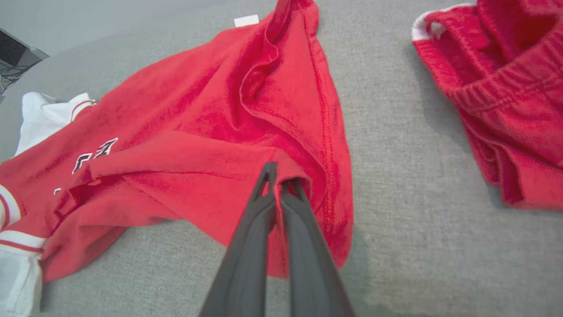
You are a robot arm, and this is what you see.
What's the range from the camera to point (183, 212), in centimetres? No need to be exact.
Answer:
14
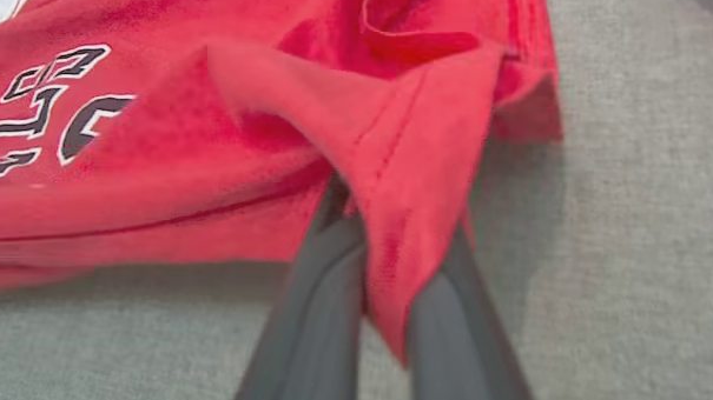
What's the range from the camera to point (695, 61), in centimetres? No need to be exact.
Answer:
18
